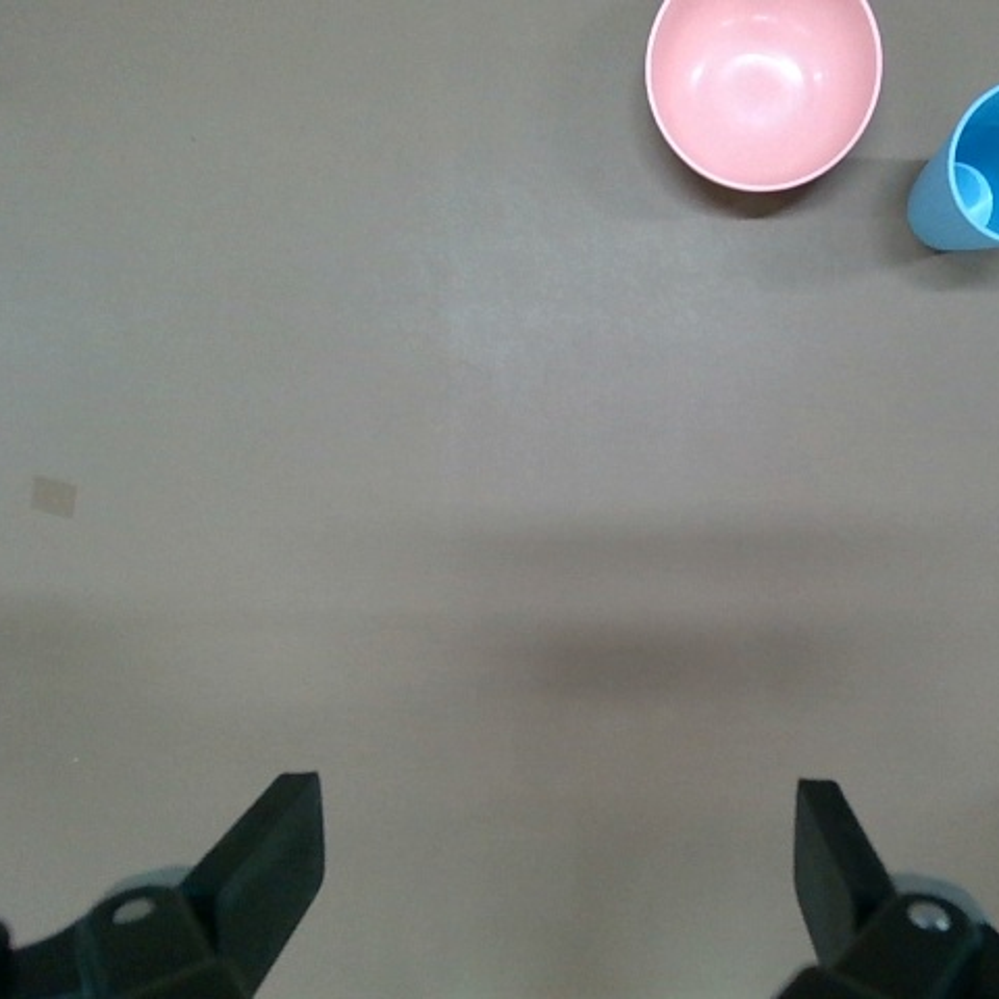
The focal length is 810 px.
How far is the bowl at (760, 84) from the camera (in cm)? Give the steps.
True span ≈ 13.3 cm
Edge pixels: (648, 95), (877, 95)
Apparent span = 877 - 648 = 229 px
Depth = focal length × true span / apparent span = 810 × 13.3 / 229 = 47.0 cm
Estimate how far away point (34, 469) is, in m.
0.555
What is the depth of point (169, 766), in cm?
58.4
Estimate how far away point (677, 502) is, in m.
0.550
